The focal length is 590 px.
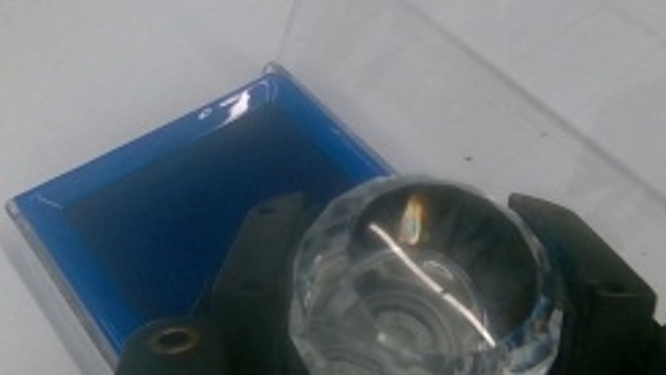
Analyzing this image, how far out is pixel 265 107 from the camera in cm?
17.7

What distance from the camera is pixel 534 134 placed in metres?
0.20

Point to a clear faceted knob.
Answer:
(422, 302)

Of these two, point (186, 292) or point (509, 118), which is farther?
point (509, 118)

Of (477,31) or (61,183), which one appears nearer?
(61,183)

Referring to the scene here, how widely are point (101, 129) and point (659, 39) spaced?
0.21 meters

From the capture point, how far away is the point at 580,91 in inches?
8.45

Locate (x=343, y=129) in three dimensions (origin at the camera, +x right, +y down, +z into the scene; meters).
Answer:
(0.003, -0.017, 0.172)

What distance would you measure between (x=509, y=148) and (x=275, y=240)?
12.5cm

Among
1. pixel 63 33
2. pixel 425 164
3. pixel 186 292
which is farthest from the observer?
pixel 63 33

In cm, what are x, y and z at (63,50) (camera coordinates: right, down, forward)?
(-9.1, -4.6, 20.8)

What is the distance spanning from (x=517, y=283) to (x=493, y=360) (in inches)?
0.45

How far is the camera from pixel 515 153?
0.19 m

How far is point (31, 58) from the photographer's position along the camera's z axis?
204 millimetres

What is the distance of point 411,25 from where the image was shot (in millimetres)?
230

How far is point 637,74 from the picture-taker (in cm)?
22.3

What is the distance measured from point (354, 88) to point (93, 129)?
85mm

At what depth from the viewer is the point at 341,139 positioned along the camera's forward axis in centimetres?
16.9
